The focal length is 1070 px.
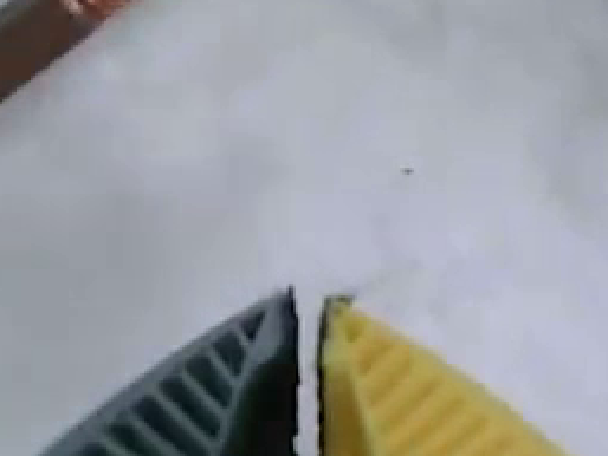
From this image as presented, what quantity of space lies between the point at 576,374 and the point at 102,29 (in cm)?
8.9

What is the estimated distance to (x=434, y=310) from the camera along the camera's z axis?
0.164 metres

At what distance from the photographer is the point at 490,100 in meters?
0.153

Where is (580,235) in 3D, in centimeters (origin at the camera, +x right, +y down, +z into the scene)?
(4.1, 0.1, 15.8)

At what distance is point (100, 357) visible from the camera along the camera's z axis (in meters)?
0.174

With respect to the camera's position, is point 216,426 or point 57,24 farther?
point 57,24

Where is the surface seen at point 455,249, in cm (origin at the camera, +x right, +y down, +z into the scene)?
(2.3, 0.3, 16.1)

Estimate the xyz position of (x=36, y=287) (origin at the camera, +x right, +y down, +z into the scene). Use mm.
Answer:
(-42, 9, 172)

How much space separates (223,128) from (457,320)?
0.152 feet

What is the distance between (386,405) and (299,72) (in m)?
0.060

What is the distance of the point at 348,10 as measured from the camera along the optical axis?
0.152 meters

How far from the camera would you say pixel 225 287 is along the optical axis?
16.8 cm

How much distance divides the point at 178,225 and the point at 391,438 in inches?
2.64

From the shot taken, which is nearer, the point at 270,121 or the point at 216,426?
the point at 216,426

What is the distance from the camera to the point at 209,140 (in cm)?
16.1

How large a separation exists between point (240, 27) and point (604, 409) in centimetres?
8.1

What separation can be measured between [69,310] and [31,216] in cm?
1.6

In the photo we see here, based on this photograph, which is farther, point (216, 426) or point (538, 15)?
point (538, 15)

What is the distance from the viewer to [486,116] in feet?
0.505

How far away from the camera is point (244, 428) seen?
0.108 m

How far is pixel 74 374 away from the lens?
176 millimetres
